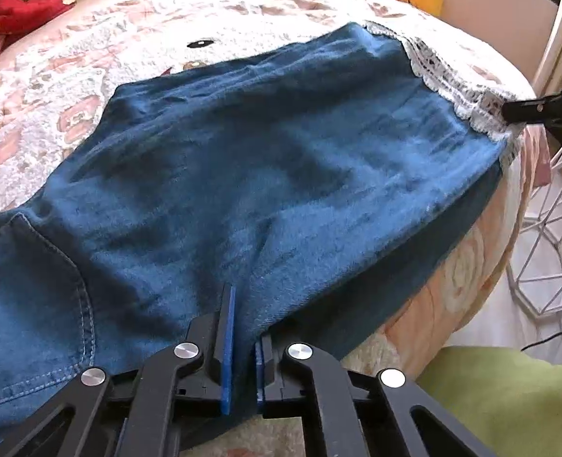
Between the spot at x=205, y=217 and the spot at x=360, y=48, how much farther out is the latter? Roughly is fine. Don't use digits.
Two inches.
Who's farther from the camera here, the spot at x=268, y=355 or the spot at x=374, y=2?
The spot at x=374, y=2.
i need the depth for the spot at x=257, y=357
Roughly is fine. Don't use digits.
Three inches.
please estimate depth for the spot at x=119, y=157
Roughly is fine. Don't use digits.
Six inches.
Along the viewing direction, how far away is the spot at x=323, y=368? Roughly is fine. Don't use digits.
Three inches.
Measure the spot at x=360, y=48 to the spot at x=323, y=368, straight line. Roughly is fine. Don't use digits.
Nine inches.
How much distance lies between the spot at x=374, y=2 and the spot at x=257, y=357, point to point? Roughly is fine. Don't use digits.
Twenty inches.
